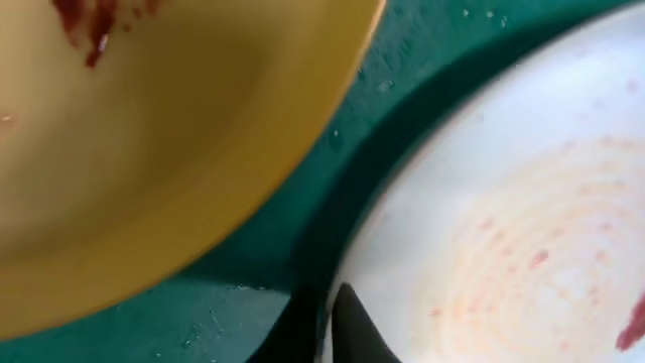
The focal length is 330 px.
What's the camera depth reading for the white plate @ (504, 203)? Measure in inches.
Approximately 4.1 in
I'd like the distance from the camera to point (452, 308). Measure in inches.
Approximately 4.5 in
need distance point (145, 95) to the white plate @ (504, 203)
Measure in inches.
Approximately 4.1 in
